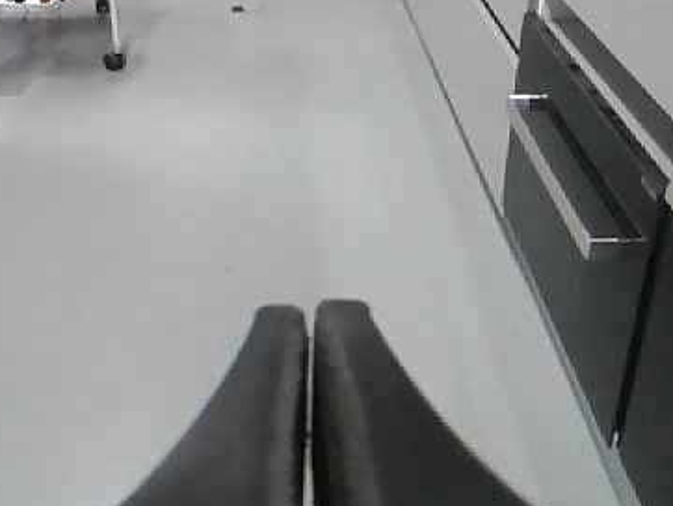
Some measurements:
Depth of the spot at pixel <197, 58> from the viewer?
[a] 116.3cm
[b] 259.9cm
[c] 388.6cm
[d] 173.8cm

b

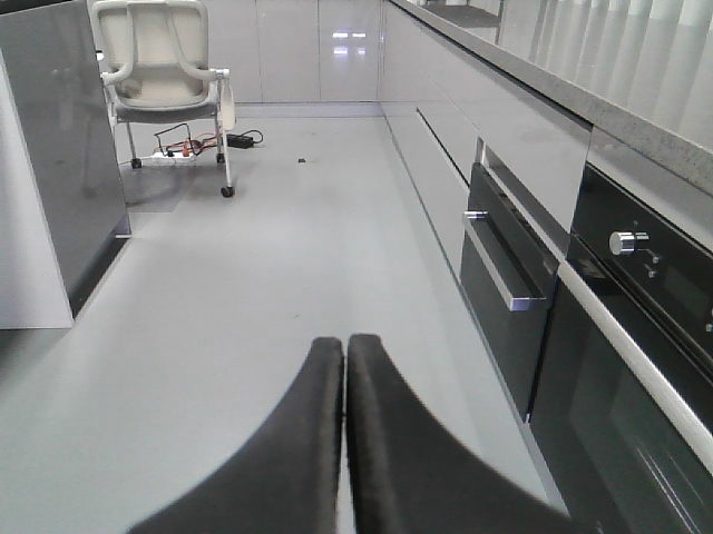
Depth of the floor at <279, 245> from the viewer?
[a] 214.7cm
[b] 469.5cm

a

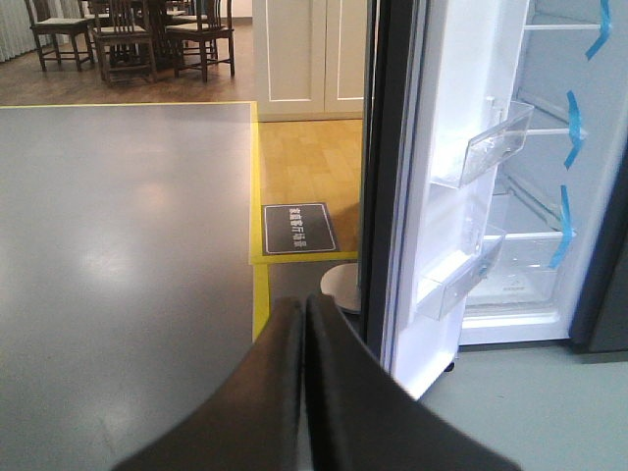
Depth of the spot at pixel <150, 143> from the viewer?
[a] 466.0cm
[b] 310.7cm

b

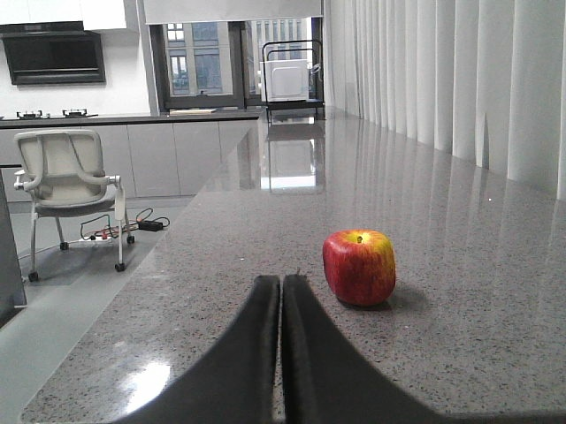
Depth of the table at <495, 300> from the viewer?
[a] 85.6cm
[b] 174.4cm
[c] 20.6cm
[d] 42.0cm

d

